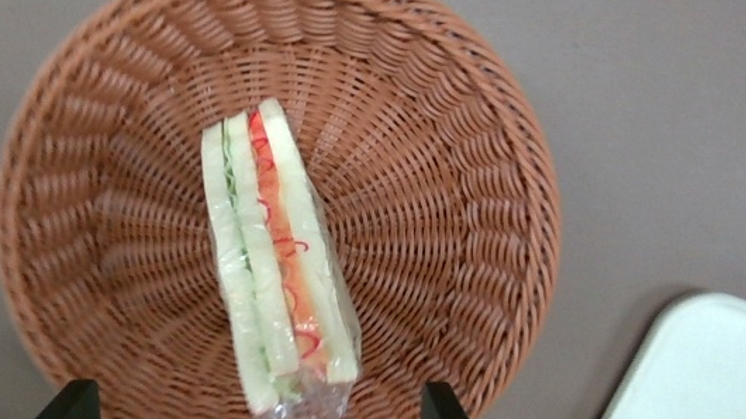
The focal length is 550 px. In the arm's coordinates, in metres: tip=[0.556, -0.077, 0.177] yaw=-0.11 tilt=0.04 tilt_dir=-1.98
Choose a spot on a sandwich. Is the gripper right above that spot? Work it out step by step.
Sandwich: pixel (275, 276)
Where the gripper would land: (276, 309)
Error right in the image ≈ -0.001 m
Error up in the image ≈ 0.011 m
Image right, in the arm's axes = (cos(yaw), sin(yaw)) = (cos(-0.11), sin(-0.11)) = (0.994, -0.110)
Image up, in the arm's axes = (-sin(yaw), cos(yaw)) = (0.110, 0.994)
Move = error right · image right + error up · image up = -0.001 · (0.994, -0.110) + 0.011 · (0.110, 0.994) = (0.000, 0.011) m
New position = tip + move = (0.556, -0.077) + (0.000, 0.011) = (0.556, -0.066) m
Distance to move = √(0.000² + 0.011²) = 0.011 m
Lined up (within 0.02 m)? 0.011 < 0.02, so yes
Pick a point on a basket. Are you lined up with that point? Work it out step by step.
Basket: pixel (442, 152)
Where the gripper would land: (276, 309)
Error right in the image ≈ 0.090 m
Error up in the image ≈ 0.055 m
Image right, in the arm's axes = (cos(yaw), sin(yaw)) = (cos(-0.11), sin(-0.11)) = (0.994, -0.110)
Image up, in the arm's axes = (-sin(yaw), cos(yaw)) = (0.110, 0.994)
Move = error right · image right + error up · image up = 0.090 · (0.994, -0.110) + 0.055 · (0.110, 0.994) = (0.096, 0.045) m
New position = tip + move = (0.556, -0.077) + (0.096, 0.045) = (0.652, -0.032) m
Distance to move = √(0.096² + 0.045²) = 0.106 m
Lined up (within 0.02 m)? 0.106 ≥ 0.02, so no
